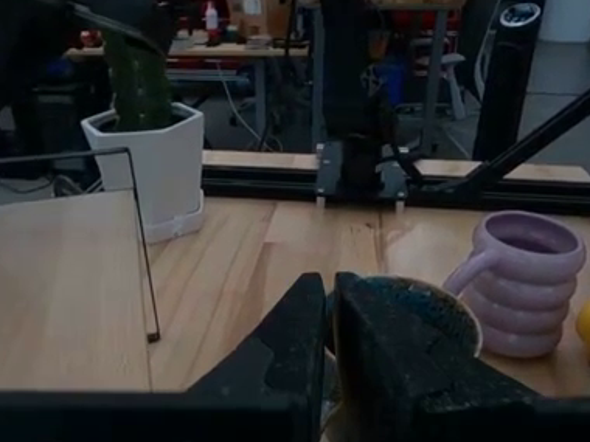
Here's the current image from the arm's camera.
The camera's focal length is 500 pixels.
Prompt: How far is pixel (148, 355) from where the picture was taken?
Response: Roughly 228 millimeters.

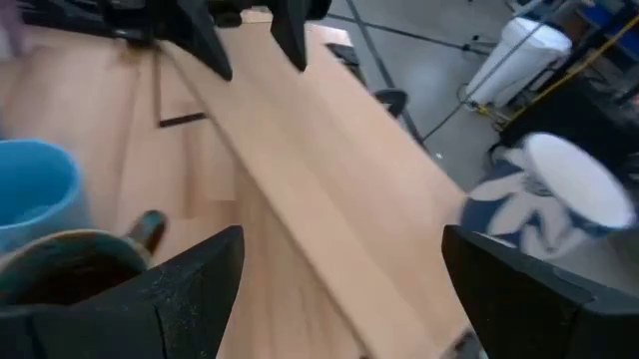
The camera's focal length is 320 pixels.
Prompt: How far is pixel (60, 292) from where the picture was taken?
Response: Roughly 255 millimeters.

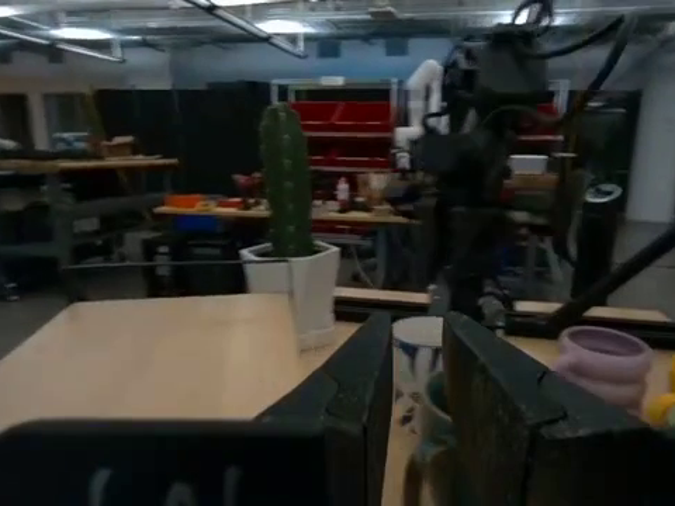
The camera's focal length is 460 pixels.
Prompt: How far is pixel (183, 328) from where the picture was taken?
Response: Roughly 368 millimeters.

